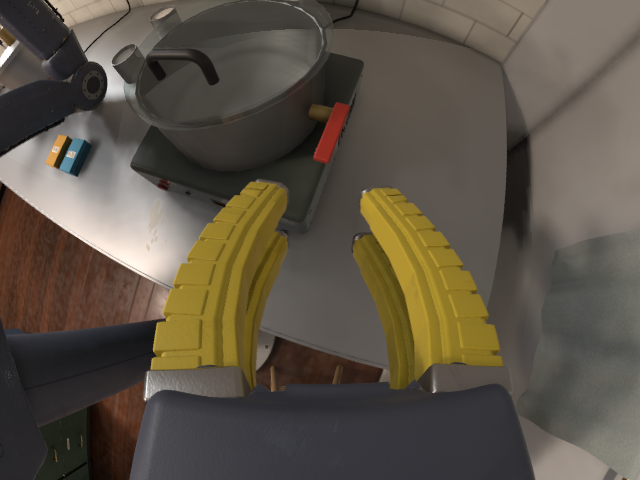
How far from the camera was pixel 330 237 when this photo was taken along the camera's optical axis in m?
0.345

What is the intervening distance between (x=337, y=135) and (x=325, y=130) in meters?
0.011

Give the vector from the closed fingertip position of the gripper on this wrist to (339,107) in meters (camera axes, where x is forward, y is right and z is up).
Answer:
(0.072, 0.016, 0.108)

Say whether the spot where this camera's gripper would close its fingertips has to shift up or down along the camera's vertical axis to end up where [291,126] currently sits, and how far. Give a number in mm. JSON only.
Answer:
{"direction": "up", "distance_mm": 99}

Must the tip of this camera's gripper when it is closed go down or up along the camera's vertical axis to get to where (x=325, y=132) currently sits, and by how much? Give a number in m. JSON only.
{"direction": "up", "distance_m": 0.081}

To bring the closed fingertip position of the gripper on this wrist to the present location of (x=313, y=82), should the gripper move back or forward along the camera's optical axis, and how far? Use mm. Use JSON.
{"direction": "forward", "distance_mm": 65}

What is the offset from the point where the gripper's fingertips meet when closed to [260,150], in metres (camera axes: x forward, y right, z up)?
(0.101, -0.059, 0.078)

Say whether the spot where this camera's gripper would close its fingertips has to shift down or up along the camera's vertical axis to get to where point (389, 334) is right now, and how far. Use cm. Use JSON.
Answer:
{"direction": "down", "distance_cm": 5.0}

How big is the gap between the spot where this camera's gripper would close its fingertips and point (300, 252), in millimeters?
198

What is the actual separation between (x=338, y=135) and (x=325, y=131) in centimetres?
1.1

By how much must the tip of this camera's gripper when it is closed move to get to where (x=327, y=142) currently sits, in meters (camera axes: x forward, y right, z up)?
(0.065, 0.005, 0.071)

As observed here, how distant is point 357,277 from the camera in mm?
336

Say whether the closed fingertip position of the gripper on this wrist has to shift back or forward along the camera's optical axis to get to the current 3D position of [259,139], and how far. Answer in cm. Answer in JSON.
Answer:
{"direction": "forward", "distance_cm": 8.3}

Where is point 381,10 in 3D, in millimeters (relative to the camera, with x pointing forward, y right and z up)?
(421, 132, 494)

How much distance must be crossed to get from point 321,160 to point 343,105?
0.060 m

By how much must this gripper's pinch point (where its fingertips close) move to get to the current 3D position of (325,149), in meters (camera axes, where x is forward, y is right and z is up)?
(0.064, 0.003, 0.064)

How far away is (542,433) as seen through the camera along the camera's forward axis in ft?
0.854

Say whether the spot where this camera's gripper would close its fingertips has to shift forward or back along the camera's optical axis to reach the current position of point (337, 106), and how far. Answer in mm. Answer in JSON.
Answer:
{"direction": "forward", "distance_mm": 73}

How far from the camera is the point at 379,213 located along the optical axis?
11.8cm

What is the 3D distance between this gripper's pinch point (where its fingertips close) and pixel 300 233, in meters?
0.183
